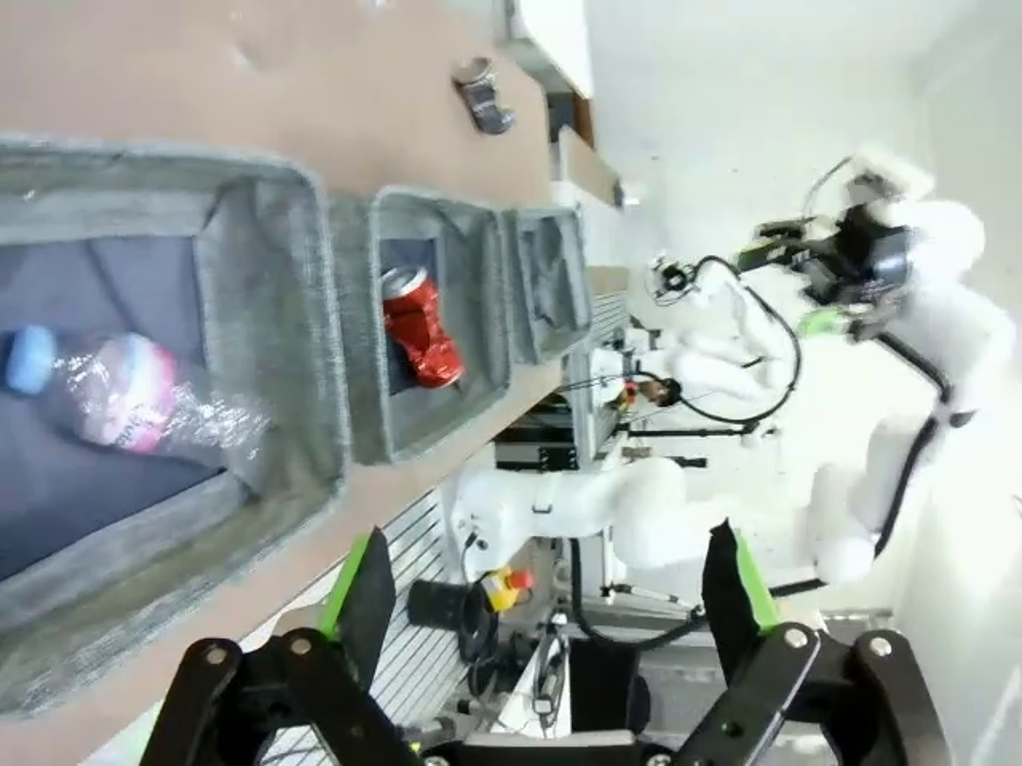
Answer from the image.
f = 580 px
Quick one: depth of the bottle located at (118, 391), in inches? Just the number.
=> 9.6
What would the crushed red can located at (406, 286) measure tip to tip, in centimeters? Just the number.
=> 12.8
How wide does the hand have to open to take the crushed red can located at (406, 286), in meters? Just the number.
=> 0.050
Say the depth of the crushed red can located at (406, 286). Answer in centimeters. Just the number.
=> 52.0
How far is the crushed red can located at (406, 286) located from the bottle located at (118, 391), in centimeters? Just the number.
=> 31.0
